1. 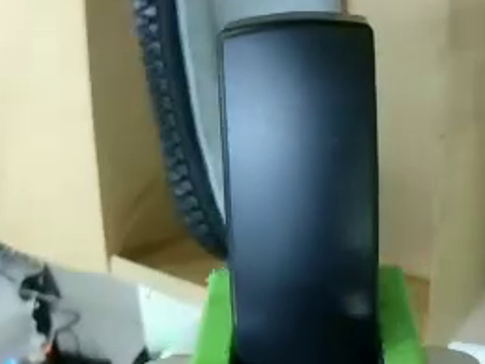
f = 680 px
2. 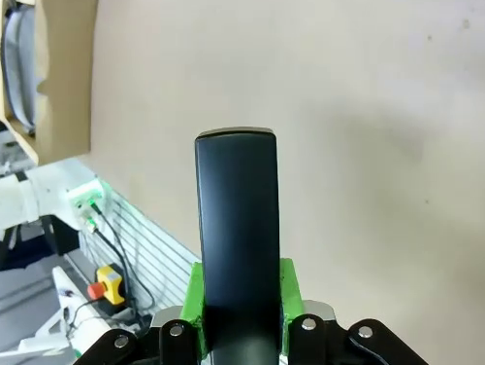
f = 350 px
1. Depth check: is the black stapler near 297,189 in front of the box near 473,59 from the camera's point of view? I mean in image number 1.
Yes
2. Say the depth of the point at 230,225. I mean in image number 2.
The camera is 11.7 centimetres from the point at 230,225.
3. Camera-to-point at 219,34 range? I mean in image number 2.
Looks like 28.5 centimetres.
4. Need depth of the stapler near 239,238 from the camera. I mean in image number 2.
About 11.7 centimetres.
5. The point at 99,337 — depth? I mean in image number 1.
Maybe 210.6 centimetres.
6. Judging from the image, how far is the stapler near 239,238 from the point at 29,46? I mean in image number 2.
Best guess: 49.2 centimetres.
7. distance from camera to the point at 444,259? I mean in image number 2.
I'd estimate 21.4 centimetres.
